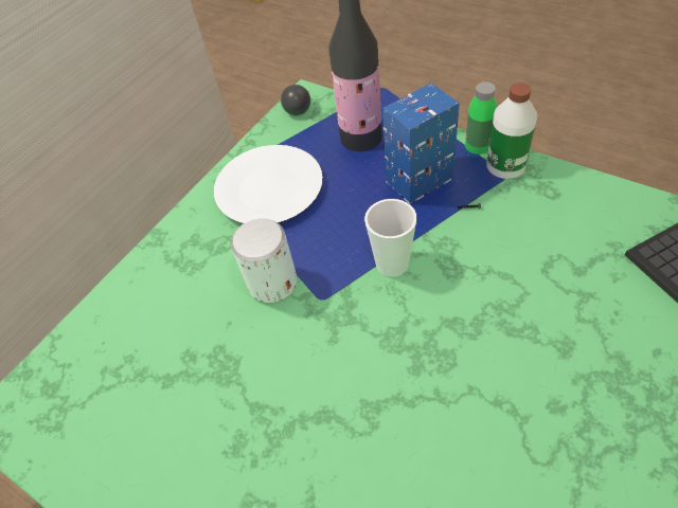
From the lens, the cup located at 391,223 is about 0.809m away.
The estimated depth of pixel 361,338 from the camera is 0.772m.
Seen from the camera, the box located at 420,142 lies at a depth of 0.814m.
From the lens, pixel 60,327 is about 0.832m away.
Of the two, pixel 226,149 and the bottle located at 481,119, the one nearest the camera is the bottle located at 481,119.
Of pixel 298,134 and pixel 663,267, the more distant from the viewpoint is pixel 298,134.
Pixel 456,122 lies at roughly 0.832m from the camera.
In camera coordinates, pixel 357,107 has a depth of 0.915m.
